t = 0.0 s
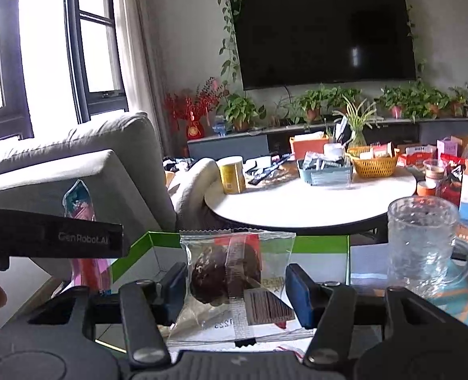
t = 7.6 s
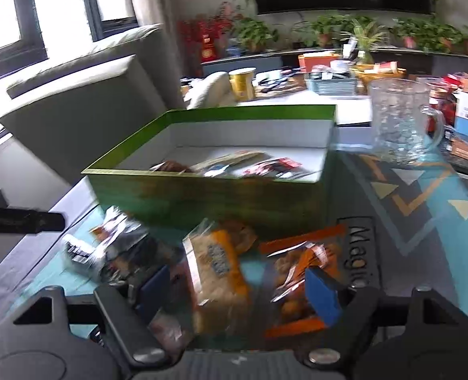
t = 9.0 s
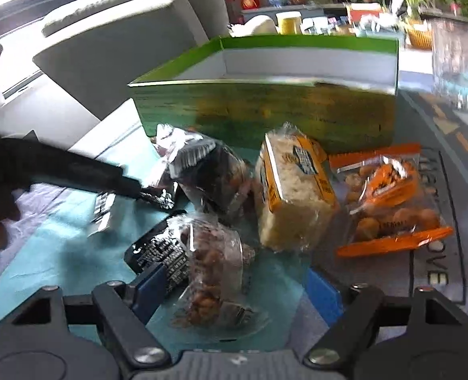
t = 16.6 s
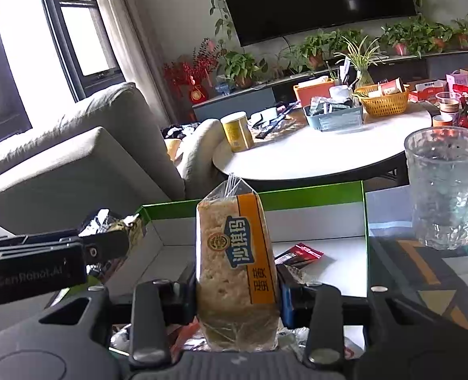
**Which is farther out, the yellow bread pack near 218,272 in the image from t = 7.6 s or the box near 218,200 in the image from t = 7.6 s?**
The box lies farther out.

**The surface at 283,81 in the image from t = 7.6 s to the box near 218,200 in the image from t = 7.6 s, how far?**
I'd say 1.0 metres.

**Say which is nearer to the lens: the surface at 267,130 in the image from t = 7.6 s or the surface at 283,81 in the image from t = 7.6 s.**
The nearer one is the surface at 267,130 in the image from t = 7.6 s.

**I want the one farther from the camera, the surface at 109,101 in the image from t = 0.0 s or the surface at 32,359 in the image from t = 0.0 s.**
The surface at 109,101 in the image from t = 0.0 s, it's more distant.

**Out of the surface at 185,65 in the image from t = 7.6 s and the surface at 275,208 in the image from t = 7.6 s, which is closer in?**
The surface at 275,208 in the image from t = 7.6 s is closest.

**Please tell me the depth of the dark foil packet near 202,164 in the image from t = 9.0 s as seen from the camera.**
Estimated at 0.2 metres.

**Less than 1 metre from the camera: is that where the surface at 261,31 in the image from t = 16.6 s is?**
No.

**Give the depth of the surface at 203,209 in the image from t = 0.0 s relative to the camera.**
The camera is 1.0 metres from the surface at 203,209 in the image from t = 0.0 s.

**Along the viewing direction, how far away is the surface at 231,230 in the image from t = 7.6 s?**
The depth is 0.3 metres.

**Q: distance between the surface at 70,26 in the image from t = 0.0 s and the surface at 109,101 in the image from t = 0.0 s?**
Somewhere around 0.7 metres.

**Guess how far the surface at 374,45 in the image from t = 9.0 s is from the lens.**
0.3 metres.

